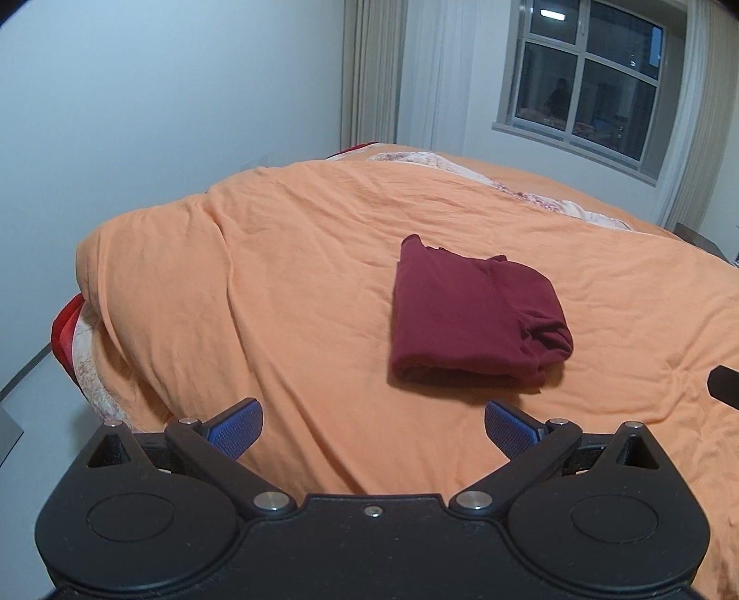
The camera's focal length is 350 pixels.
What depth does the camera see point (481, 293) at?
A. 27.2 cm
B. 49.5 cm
B.
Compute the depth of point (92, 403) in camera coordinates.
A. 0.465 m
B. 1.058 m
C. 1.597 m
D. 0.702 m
A.
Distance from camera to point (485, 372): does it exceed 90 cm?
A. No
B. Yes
A.
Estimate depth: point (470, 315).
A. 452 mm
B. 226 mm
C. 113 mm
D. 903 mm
A.
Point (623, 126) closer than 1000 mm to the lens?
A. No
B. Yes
A.
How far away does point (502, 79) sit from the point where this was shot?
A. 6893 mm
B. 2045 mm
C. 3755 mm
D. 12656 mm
B.
